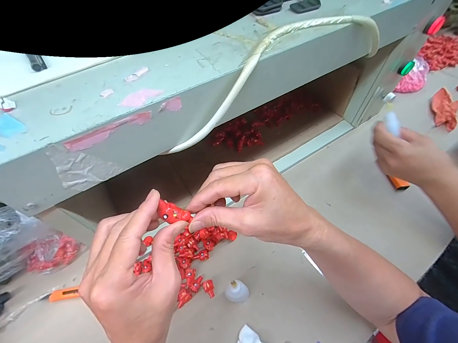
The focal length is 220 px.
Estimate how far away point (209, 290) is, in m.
0.34
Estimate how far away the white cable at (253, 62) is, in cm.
26.6
